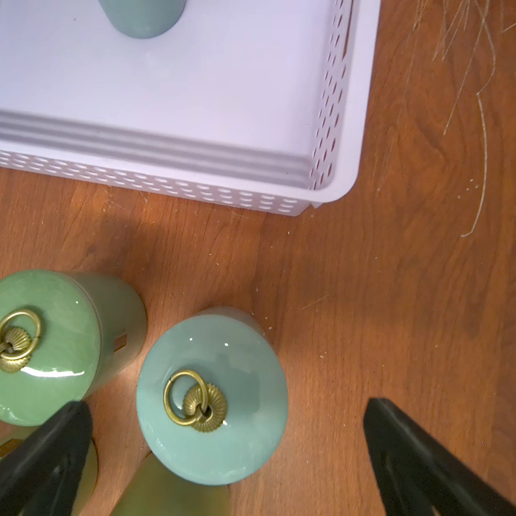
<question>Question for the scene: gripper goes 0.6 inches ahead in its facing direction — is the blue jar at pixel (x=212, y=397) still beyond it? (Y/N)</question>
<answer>Y.</answer>
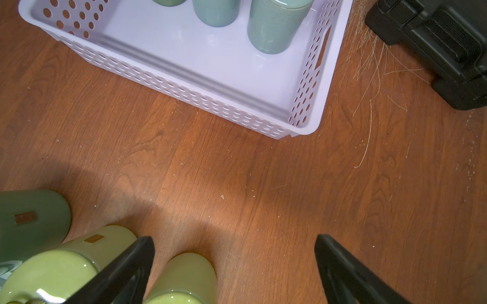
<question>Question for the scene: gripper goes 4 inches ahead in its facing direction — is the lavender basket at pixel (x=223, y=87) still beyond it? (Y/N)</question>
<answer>Y.</answer>
